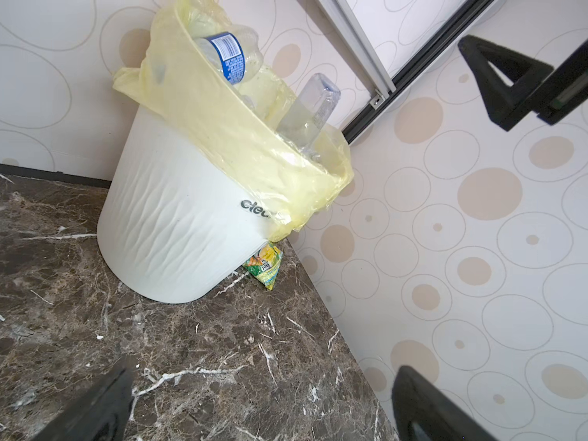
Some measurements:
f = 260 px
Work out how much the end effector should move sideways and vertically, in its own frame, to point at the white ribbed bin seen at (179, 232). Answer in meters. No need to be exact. left 0.09 and down 0.05
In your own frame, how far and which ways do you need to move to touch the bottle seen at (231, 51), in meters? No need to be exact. left 0.03, up 0.13 and forward 0.32
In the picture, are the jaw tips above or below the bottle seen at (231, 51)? below
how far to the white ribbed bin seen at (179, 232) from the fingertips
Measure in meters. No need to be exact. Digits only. 0.23
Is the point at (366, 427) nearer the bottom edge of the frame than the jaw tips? yes
